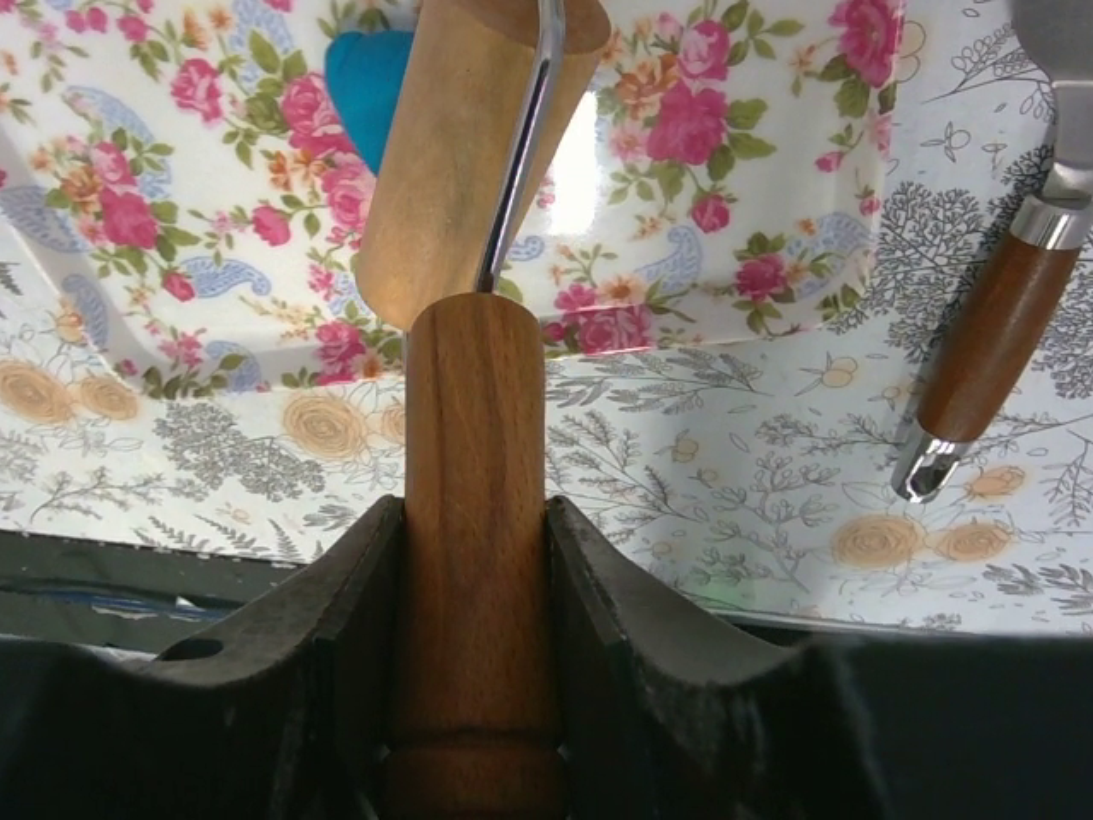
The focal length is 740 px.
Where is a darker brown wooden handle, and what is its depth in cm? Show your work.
Location: (991, 340)
Opposite edges: (941, 437), (1040, 248)
Span in pixels = √((1040 - 941)² + (437 - 248)²) = 213 px
Real span ≈ 7.3 cm
Depth = focal length × real span / span in pixels = 740 × 7.3 / 213 = 25.4 cm
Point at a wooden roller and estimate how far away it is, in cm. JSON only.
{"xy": [458, 106], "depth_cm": 16.1}
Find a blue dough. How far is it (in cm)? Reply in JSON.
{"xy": [368, 58], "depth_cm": 20.9}
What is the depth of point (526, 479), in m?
0.131
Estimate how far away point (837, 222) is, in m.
0.236
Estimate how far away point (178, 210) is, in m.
0.273
